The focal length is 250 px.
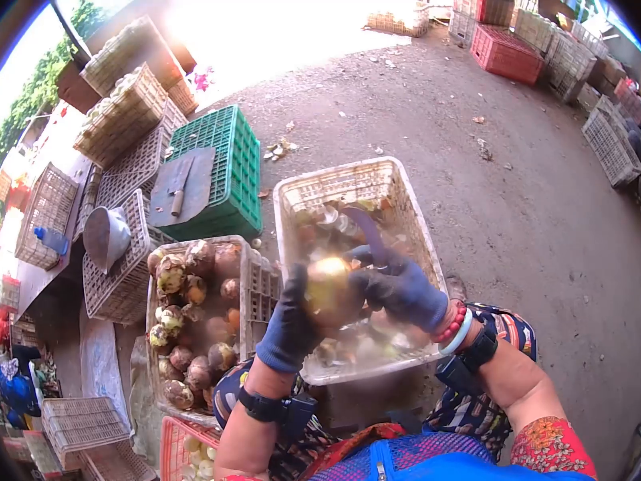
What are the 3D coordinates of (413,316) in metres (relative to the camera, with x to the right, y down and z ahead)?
(0.113, 0.091, 0.274)

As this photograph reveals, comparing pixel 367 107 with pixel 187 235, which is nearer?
pixel 187 235

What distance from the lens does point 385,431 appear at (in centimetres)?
33.7

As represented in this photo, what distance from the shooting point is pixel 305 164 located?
1.04 meters

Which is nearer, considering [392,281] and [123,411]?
[392,281]

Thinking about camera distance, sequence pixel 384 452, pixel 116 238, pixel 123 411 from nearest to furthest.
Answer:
pixel 384 452 → pixel 116 238 → pixel 123 411

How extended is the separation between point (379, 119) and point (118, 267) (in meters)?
1.29

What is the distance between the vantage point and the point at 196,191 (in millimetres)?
726

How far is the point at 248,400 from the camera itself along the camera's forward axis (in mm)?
263

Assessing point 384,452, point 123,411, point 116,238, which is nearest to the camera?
point 384,452

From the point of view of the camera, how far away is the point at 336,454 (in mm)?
307

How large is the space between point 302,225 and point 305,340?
1.648ft

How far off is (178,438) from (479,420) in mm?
853

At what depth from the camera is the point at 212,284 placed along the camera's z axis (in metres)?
0.63

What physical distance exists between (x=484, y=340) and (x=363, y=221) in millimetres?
219

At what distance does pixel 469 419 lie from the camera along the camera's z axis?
26.7 cm

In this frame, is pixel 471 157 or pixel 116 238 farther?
pixel 471 157

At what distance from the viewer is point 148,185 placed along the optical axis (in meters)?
0.84

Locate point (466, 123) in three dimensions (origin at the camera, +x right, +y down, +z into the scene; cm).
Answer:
(75.8, -63.5, 103.1)

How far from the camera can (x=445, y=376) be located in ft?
0.78

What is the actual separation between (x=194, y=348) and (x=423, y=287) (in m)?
0.63

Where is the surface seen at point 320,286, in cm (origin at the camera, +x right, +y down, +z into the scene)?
(0.0, 5.5, 29.3)

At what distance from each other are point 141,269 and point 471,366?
37.75 inches
